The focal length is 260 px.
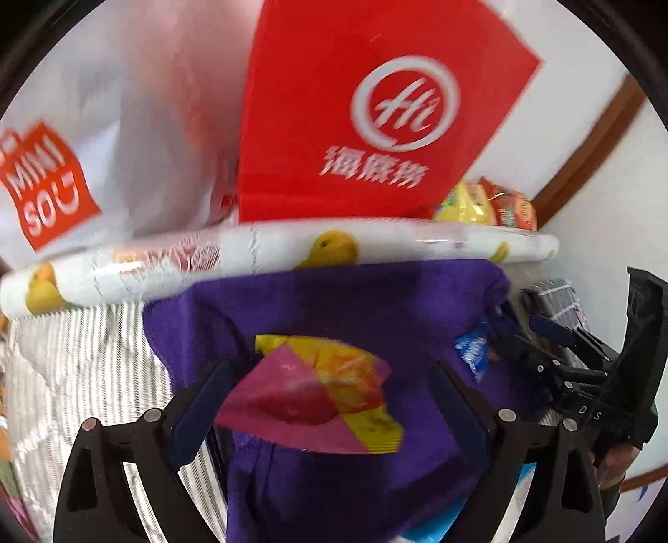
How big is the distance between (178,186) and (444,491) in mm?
308

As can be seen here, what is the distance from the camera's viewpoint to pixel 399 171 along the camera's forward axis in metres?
0.205

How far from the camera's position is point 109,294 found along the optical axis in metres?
0.135

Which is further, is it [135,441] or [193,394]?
[193,394]

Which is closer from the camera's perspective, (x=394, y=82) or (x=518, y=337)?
(x=394, y=82)

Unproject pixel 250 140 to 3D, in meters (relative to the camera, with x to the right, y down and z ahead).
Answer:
(-0.055, -0.104, 0.151)

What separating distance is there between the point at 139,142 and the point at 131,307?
0.133m

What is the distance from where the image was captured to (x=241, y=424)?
108 mm

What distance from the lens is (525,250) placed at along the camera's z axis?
32.1cm

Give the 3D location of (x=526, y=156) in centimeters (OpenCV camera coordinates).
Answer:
(40.1, -27.1, 35.1)

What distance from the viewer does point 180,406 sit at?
68 millimetres

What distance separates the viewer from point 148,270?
0.462 ft

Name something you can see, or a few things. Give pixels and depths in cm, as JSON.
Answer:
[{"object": "pink packet", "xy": [309, 401], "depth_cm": 12.1}]

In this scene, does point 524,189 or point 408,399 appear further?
point 524,189

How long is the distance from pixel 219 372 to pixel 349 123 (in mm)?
174

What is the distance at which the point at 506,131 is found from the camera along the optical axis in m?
0.294

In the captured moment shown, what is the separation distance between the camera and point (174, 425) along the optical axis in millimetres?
60

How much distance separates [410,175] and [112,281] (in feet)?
0.848
